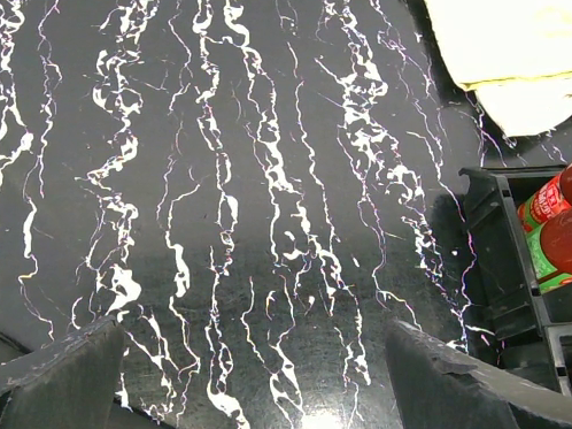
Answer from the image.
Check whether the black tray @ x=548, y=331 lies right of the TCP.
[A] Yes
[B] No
[A]
